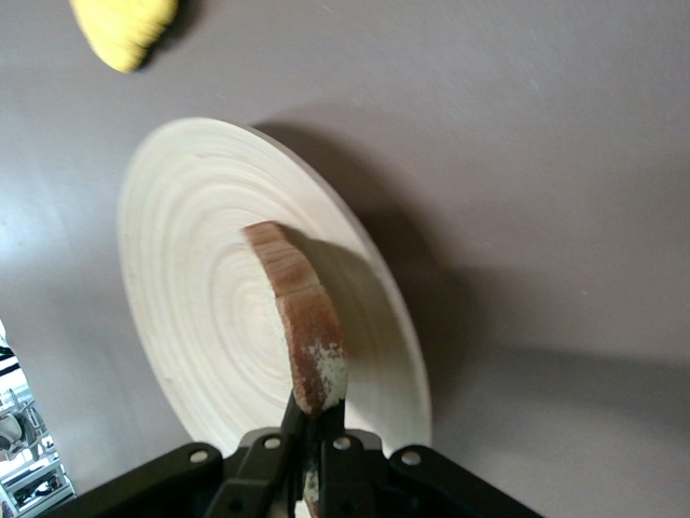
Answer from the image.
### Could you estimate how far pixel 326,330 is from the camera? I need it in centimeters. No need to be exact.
Roughly 14 cm.

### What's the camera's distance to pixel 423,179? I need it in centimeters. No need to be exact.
Roughly 20 cm.

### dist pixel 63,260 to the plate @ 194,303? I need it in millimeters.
Roughly 386 mm.

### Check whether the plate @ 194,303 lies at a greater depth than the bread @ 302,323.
Yes.

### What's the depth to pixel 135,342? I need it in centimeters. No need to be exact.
Roughly 52 cm.

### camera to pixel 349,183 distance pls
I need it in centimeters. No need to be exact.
Roughly 23 cm.

